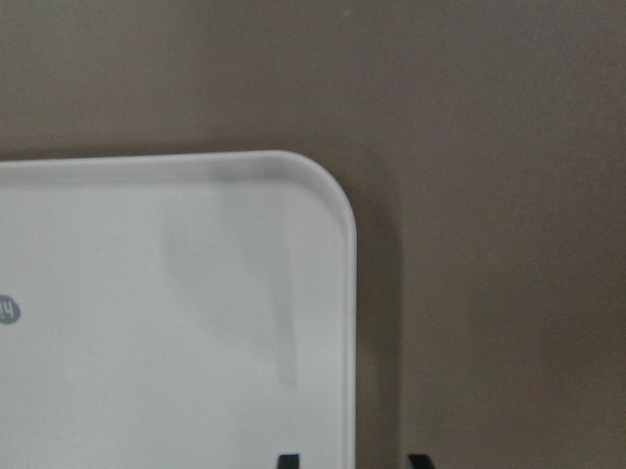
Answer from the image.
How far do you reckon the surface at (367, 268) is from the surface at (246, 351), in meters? Roughly 0.068 meters.
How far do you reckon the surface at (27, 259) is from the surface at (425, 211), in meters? Roughly 0.207 meters.
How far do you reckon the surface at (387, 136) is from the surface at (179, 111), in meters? Roughly 0.097 meters.
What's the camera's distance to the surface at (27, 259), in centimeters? It's about 24.0 centimeters away.
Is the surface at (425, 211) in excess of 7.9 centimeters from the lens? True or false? true
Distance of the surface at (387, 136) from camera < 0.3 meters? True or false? true
